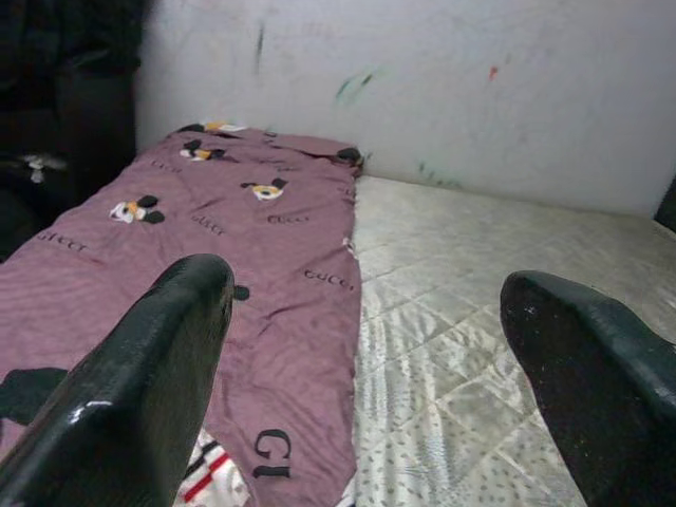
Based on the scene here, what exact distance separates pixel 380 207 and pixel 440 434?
75.3 cm

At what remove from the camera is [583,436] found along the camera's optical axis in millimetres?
73

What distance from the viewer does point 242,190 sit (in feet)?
3.578

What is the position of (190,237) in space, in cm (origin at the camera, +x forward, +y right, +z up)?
(87.4, -30.3, 3.3)

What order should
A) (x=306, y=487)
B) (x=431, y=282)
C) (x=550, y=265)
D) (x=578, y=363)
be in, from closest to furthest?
(x=578, y=363)
(x=306, y=487)
(x=431, y=282)
(x=550, y=265)

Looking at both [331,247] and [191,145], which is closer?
[331,247]

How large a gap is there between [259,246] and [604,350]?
0.835 m

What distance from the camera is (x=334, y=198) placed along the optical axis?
113.3 centimetres

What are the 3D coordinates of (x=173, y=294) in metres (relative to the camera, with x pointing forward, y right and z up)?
(0.076, -0.029, -0.007)

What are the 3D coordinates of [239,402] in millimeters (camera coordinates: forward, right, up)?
(532, -124, -185)

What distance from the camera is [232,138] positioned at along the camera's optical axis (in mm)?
1323

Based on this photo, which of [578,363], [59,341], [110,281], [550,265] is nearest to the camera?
[578,363]

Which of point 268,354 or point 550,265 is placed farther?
point 550,265

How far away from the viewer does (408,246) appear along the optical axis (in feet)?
3.377

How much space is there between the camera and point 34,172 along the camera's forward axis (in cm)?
111.8

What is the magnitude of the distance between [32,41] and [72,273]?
1.930 feet

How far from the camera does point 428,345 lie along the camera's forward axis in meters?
0.720

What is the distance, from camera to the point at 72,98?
1.046 meters

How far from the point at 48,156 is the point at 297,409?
1002 millimetres

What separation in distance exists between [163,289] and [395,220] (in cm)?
110.2

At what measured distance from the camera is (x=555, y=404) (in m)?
0.082

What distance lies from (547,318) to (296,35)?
138.5 cm

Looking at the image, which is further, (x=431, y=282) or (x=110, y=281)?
(x=431, y=282)
